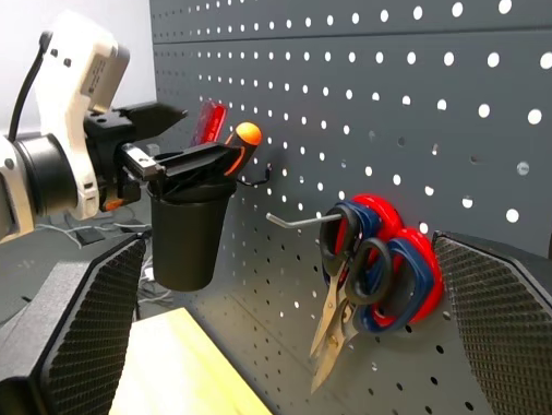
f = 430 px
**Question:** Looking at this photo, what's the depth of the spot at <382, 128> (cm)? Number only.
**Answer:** 25.8

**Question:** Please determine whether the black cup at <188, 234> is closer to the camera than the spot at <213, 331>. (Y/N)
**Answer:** Y

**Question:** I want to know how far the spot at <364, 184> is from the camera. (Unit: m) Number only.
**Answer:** 0.280

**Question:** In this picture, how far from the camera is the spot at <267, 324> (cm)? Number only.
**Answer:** 45.1

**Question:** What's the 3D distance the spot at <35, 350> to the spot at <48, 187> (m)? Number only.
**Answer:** 0.227

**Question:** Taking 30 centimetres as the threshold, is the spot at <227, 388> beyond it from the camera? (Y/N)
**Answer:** Y

